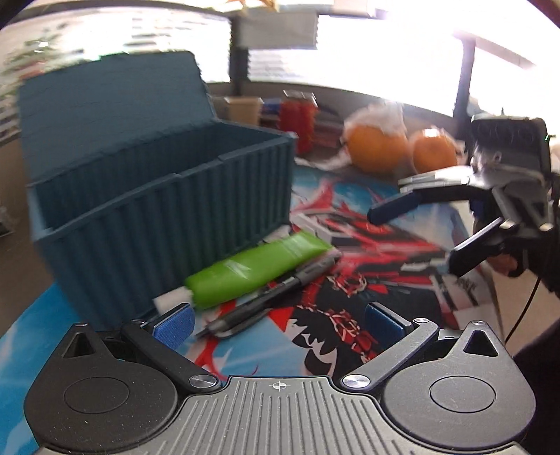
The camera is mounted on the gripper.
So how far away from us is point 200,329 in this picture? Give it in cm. 16.6 cm.
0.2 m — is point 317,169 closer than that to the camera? No.
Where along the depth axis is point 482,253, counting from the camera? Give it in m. 0.119 m.
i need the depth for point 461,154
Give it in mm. 363 mm.
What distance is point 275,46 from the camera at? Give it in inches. 22.7 in.
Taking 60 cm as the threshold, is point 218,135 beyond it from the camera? No.
